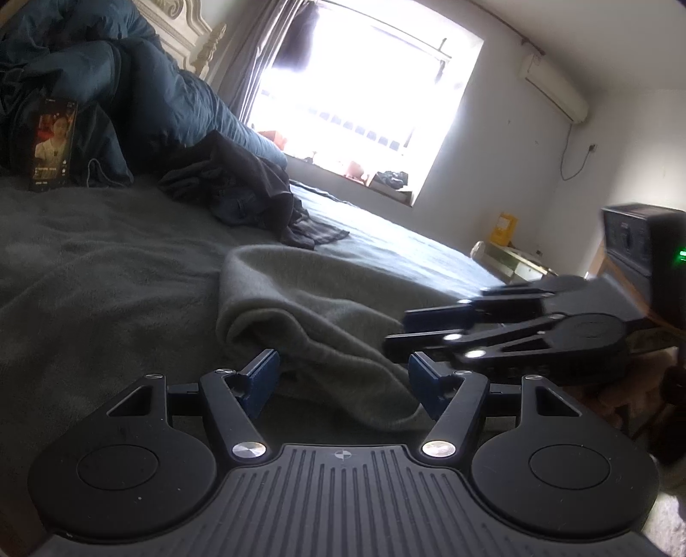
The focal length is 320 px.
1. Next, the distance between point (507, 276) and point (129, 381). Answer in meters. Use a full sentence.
The real-world distance between point (507, 276) and point (129, 381) is approximately 2.391 m.
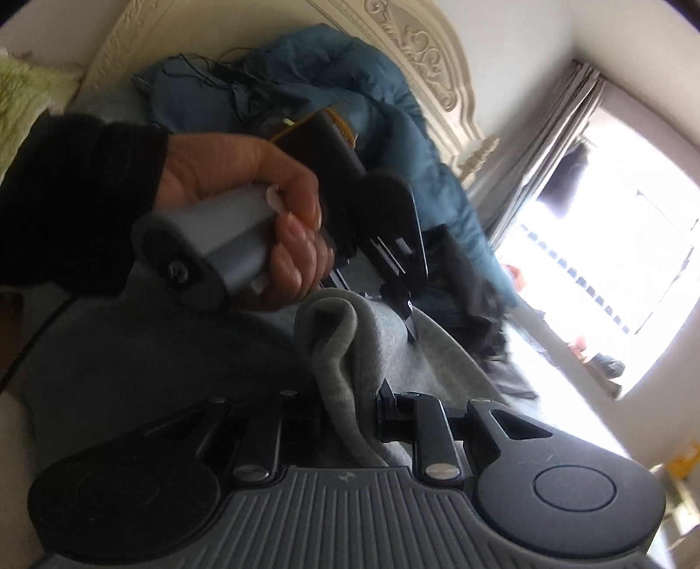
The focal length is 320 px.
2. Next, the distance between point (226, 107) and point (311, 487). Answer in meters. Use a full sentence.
The real-world distance between point (226, 107) and point (311, 487) is approximately 0.626 m.
